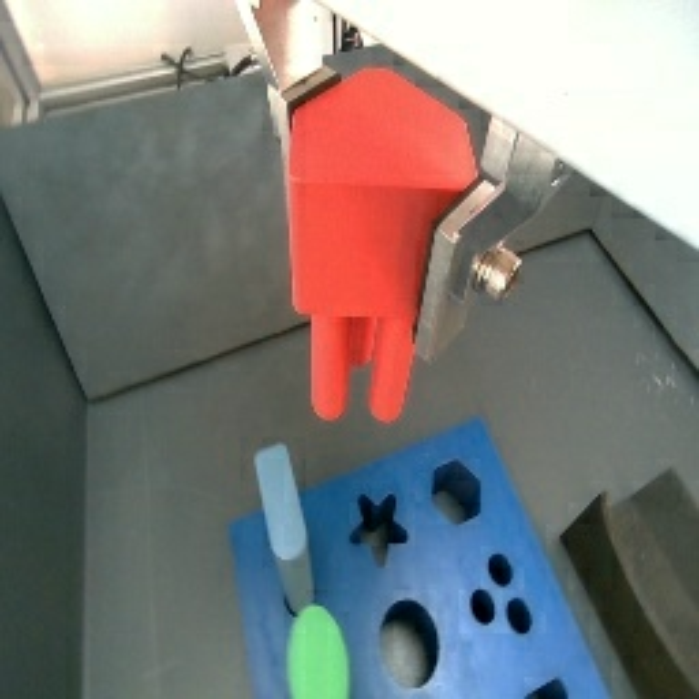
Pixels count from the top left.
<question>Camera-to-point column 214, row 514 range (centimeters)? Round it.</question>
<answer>40cm</answer>
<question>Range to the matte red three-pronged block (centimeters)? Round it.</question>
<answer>12cm</answer>
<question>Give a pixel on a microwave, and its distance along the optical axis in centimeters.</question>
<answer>This photo doesn't show any microwave.</answer>
